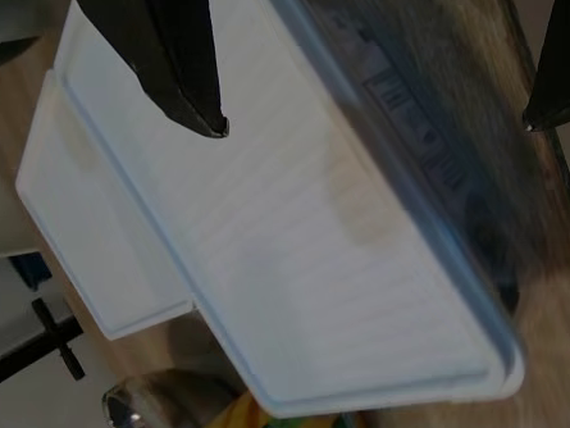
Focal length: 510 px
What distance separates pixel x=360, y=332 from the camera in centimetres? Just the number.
20.9
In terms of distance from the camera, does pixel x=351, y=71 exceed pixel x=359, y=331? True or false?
False.
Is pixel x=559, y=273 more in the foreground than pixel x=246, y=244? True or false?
True.
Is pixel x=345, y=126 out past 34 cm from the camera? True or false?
False.
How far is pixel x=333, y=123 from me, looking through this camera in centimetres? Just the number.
15.9
